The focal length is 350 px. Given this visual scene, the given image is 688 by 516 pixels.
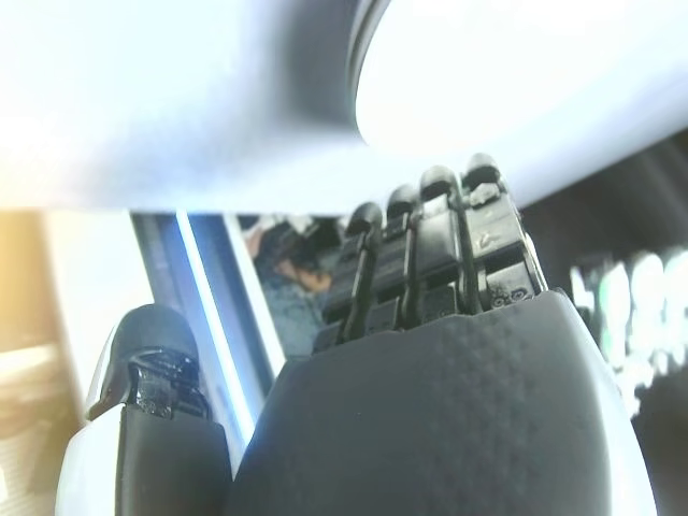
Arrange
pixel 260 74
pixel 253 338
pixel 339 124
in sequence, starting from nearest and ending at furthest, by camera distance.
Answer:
pixel 260 74 → pixel 339 124 → pixel 253 338

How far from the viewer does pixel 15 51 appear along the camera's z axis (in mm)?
125

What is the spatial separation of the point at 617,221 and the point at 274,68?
82.2 centimetres

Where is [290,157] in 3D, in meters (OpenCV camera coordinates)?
(-0.059, -0.090, 0.271)

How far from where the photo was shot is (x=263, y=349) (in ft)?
1.909

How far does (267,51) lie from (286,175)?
0.128 meters

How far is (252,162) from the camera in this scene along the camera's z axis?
0.258 meters

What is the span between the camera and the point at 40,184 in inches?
7.60

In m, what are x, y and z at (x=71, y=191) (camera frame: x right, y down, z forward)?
(-0.179, -0.050, 0.210)

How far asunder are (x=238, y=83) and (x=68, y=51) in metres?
0.071

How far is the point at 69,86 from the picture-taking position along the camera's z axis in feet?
0.481

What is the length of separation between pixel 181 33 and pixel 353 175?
20.9 cm

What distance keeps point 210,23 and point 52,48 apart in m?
0.059

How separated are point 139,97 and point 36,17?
0.050 metres

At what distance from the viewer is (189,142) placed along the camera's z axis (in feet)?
0.693

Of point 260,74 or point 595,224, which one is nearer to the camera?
point 260,74

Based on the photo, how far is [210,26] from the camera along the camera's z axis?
0.148m

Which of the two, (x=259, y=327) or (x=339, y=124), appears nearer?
(x=339, y=124)

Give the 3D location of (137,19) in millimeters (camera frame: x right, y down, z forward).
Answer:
(-89, -98, 133)

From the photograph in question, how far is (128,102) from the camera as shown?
16.7 centimetres

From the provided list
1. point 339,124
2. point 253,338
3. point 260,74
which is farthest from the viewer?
point 253,338

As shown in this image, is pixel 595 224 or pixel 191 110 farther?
pixel 595 224

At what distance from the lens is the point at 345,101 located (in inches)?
9.17
